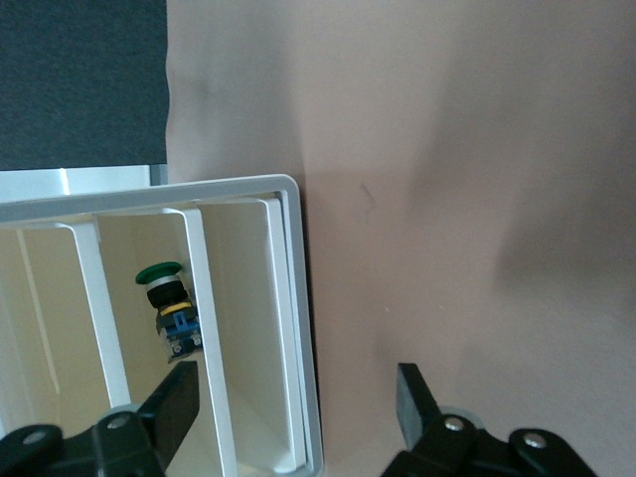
What lateral offset do the fingertips have to make up to be aligned with the green-capped button at (162,304)? Round it. -> Left 12 cm
how far forward must the claw go to be level with the green-capped button at (162,304)
Round it. -> 15 cm
